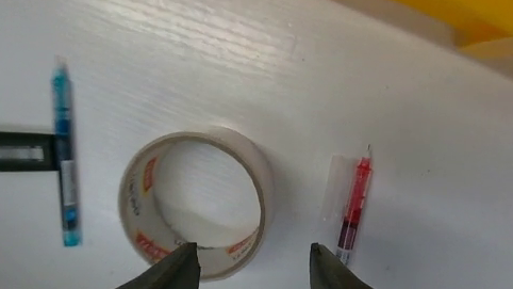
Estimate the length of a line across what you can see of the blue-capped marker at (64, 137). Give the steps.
Physical span ≈ 12.2 cm
Edge pixels: (60, 57), (71, 245)
Span in pixels = √((71 − 60)² + (245 − 57)²) = 188 px
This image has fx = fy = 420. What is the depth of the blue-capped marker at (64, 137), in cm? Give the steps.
Distance = focal length × physical span / span in pixels = 420 × 12.2 / 188 = 27.3 cm
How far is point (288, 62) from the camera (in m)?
0.246
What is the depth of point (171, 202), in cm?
27.4
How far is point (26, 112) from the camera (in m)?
0.269
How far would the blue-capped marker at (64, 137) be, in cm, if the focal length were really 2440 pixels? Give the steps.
Distance = focal length × physical span / span in pixels = 2440 × 12.2 / 188 = 158.3 cm
